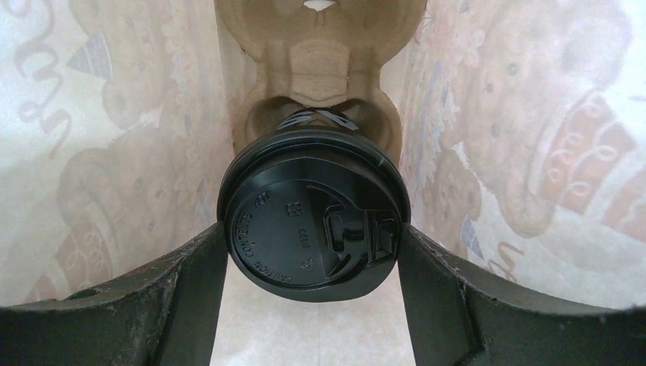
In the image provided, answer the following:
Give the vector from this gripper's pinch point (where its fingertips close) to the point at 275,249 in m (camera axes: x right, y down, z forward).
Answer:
(-0.016, 0.007, -0.009)

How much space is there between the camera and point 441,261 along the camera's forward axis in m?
0.099

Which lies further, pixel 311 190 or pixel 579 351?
pixel 311 190

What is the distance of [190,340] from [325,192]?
0.068 meters

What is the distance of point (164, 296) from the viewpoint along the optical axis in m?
0.082

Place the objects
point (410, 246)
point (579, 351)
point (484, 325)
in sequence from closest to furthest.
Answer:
1. point (579, 351)
2. point (484, 325)
3. point (410, 246)

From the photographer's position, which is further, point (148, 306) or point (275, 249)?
point (275, 249)

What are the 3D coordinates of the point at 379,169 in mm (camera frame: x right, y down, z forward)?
(23, -6, 136)

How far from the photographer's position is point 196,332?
103 millimetres

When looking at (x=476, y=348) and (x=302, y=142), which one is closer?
(x=476, y=348)

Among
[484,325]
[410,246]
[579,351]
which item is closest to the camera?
[579,351]

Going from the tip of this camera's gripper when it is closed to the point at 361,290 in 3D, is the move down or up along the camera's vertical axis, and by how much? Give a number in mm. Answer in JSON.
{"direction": "down", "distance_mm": 26}

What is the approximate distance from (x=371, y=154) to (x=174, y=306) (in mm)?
88

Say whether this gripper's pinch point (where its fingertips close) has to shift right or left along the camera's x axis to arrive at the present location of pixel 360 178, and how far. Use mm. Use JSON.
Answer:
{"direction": "right", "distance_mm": 18}

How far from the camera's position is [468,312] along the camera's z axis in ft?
0.255

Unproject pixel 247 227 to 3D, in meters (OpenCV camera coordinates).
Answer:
(-0.031, 0.017, 0.136)

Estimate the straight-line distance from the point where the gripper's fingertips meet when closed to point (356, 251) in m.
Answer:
0.022

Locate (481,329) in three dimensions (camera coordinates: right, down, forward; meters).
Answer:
(0.034, 0.031, 0.071)

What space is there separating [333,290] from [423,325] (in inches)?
1.82

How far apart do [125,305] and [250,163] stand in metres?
0.077

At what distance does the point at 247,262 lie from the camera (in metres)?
0.142

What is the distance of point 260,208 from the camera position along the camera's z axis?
5.23 inches

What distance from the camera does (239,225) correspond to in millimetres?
135

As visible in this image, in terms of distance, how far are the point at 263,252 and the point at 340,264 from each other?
0.033 meters

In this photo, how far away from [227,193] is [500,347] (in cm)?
10.9

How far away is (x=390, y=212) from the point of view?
132 millimetres

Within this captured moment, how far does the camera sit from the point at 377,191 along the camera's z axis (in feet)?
0.424
